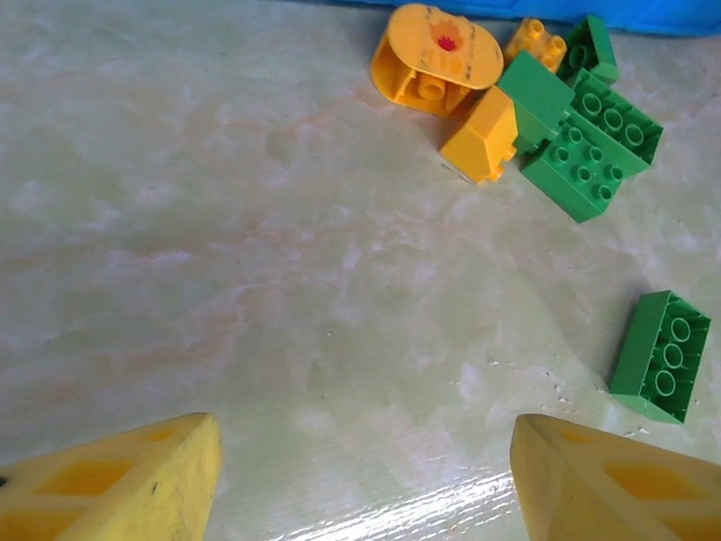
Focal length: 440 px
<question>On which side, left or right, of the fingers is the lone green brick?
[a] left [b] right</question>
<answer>b</answer>
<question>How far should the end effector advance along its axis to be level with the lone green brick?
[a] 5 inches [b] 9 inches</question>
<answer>a</answer>
